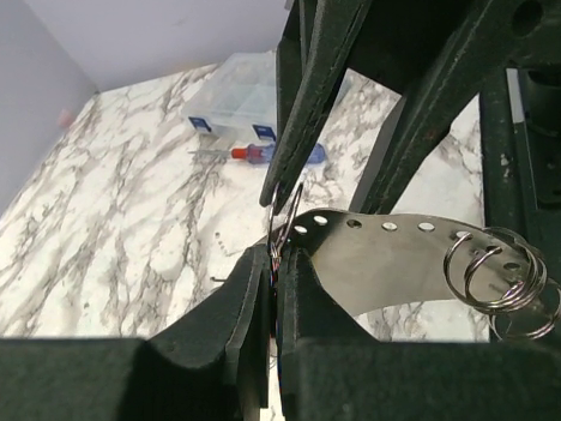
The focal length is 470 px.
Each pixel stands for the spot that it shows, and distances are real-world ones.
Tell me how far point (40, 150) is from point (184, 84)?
28.1cm

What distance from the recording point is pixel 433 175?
44.5 centimetres

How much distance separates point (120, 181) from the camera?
67.0cm

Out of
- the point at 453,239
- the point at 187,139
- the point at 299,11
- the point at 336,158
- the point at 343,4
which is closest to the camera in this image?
the point at 343,4

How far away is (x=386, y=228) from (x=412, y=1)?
0.234 feet

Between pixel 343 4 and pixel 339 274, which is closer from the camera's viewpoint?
pixel 343 4

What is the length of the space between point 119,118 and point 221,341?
0.793m

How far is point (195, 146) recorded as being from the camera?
25.45 inches

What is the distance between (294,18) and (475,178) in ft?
0.998

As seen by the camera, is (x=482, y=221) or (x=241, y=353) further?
(x=482, y=221)

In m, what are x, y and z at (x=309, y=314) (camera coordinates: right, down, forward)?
(0.006, 0.020, 0.093)

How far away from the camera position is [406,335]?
1.168 ft

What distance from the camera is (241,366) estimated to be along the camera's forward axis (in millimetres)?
74

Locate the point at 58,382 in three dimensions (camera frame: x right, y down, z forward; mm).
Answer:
(-15, 12, 33)

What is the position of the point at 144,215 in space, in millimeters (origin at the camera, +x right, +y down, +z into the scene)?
(-169, 6, 594)

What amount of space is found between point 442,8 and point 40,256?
0.624 metres

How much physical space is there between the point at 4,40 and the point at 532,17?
2.856 feet

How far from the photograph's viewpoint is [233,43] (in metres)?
0.789

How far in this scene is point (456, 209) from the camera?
410mm

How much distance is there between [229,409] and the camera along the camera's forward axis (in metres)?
0.064

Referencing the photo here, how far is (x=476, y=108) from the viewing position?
47.7cm

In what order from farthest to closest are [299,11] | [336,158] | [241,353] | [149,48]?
[149,48] > [336,158] > [299,11] > [241,353]

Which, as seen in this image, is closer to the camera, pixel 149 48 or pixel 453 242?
pixel 453 242
